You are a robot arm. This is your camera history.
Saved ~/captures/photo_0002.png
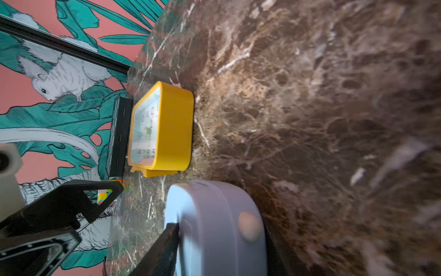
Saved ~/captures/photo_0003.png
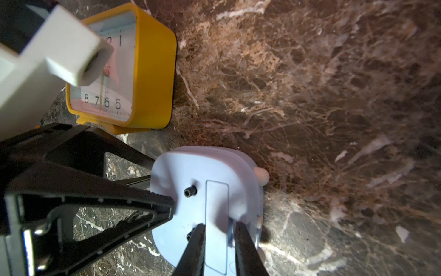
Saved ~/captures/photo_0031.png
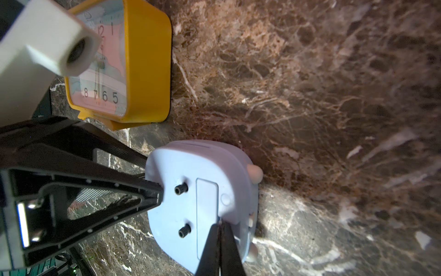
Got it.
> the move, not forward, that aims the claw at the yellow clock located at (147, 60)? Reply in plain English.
I'd say 0.061 metres left and 0.087 metres up.
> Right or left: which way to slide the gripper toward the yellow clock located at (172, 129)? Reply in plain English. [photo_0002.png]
left
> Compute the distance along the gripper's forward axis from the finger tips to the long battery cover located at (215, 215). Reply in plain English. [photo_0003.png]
0.008 metres in the pointing direction.
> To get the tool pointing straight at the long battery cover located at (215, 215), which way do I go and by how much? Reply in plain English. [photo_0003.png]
The offset is 0.002 metres left and 0.002 metres up.
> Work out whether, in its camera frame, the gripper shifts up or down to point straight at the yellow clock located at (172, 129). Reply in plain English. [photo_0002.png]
Nudge it up.
